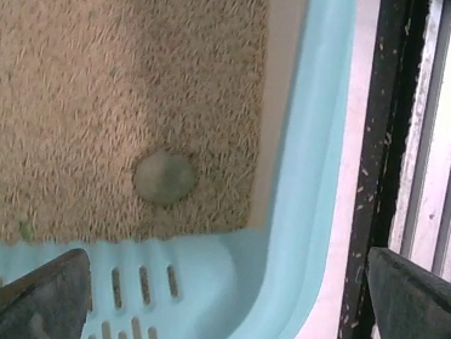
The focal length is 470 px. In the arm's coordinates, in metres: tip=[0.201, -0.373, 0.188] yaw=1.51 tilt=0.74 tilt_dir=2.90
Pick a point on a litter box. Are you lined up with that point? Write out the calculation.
Litter box: at (192, 315)
Spot straight below the gripper: (192, 194)
Gap right in the image ≈ -0.007 m
Gap up in the image ≈ -0.046 m
Image right, in the arm's axes = (cos(yaw), sin(yaw)) = (cos(1.51), sin(1.51)) = (0.061, 0.998)
Image up, in the arm's axes = (-sin(yaw), cos(yaw)) = (-0.998, 0.061)
Move = gap right * image right + gap up * image up = -0.007 * (0.061, 0.998) + (-0.046) * (-0.998, 0.061) = (0.045, -0.010) m
New position = tip + move = (0.201, -0.373) + (0.045, -0.010) = (0.246, -0.383) m
Distance to move = sqrt(0.045^2 + (-0.010)^2) = 0.046 m
Lined up (within 0.02 m)? 0.046 >= 0.02, so no
